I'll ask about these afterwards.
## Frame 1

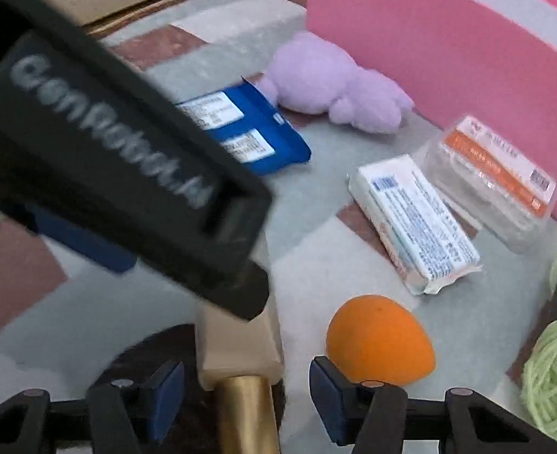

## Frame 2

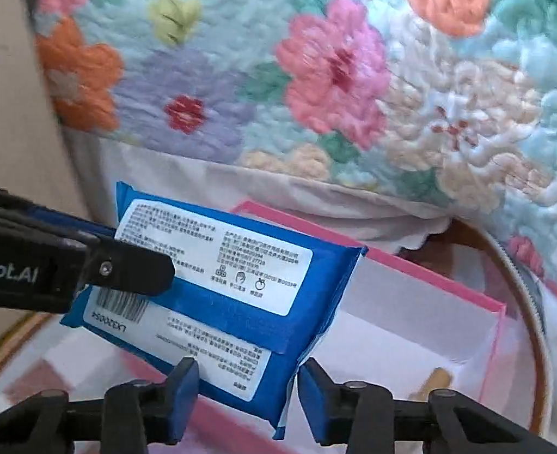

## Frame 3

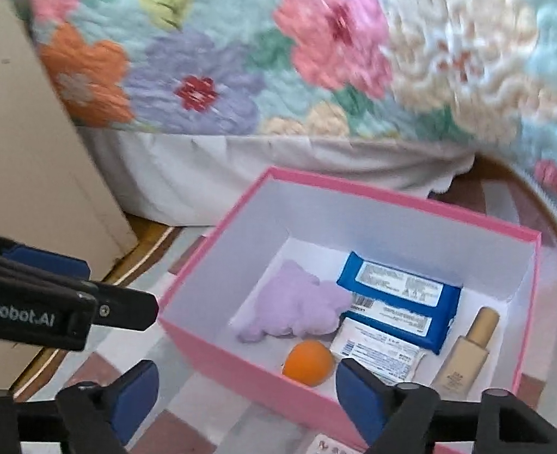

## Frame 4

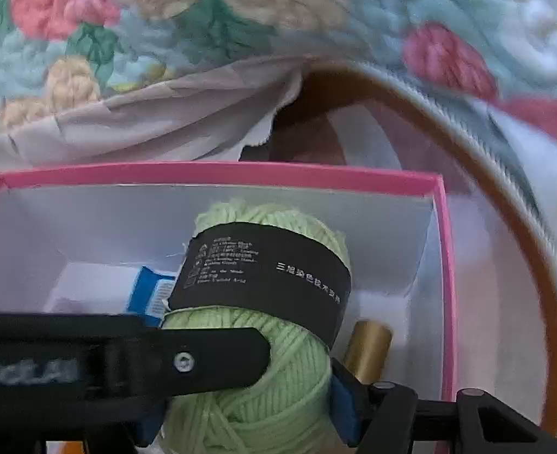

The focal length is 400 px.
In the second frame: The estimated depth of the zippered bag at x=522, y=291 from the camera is 30.7 centimeters.
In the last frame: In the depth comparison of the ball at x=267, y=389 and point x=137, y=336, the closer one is point x=137, y=336.
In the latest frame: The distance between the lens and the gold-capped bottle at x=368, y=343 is 20.6 centimeters.
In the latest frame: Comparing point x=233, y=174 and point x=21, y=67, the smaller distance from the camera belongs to point x=233, y=174.
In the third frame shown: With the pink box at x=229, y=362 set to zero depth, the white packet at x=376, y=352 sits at 5.3 centimeters.
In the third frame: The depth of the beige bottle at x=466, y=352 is 31.3 centimeters.
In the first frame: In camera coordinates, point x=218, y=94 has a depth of 25.6 centimeters.
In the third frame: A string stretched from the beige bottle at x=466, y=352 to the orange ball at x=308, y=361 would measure 14.1 centimeters.
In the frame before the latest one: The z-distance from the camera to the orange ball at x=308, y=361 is 34.2 centimeters.
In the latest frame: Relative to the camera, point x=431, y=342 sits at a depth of 15.4 centimeters.
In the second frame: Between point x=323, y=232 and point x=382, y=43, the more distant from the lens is point x=323, y=232.
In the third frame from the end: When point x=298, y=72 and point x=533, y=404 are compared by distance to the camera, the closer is point x=533, y=404.
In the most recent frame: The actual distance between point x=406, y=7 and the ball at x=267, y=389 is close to 13.9 centimeters.
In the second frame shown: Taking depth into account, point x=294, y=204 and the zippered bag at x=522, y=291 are 26.2 centimeters apart.
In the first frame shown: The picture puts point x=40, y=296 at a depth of 18.2 centimeters.
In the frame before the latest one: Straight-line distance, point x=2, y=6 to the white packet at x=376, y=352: 49.6 centimeters.
